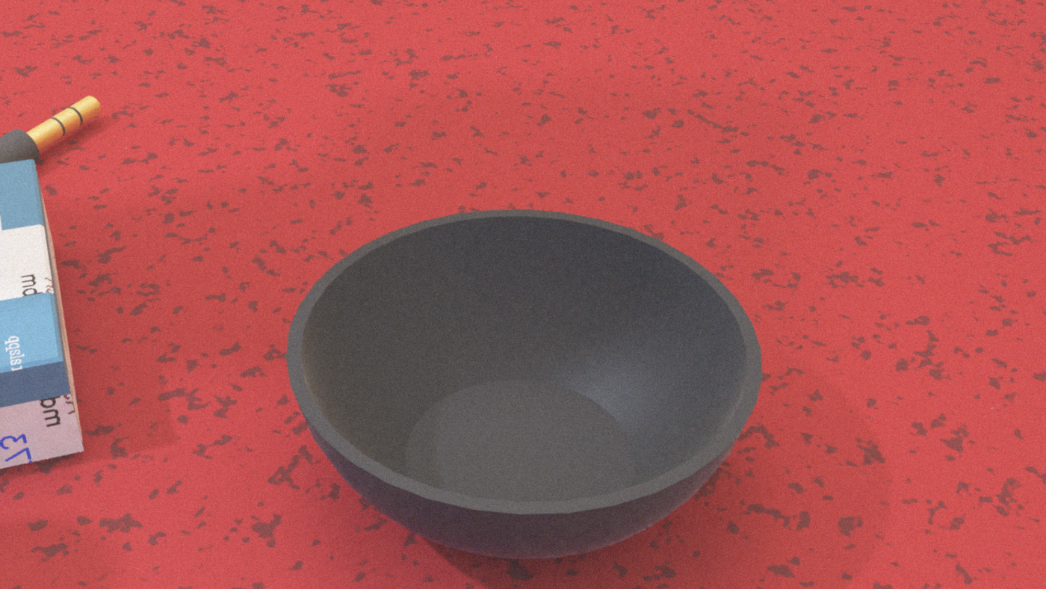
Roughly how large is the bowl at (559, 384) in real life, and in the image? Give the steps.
Actual size ≈ 9.4 cm
Edge pixels: (290, 384), (760, 384)
Size in pixels = 760 − 290 = 470 px
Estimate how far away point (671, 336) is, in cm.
30.4
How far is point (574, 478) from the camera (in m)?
0.291
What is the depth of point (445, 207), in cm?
38.2
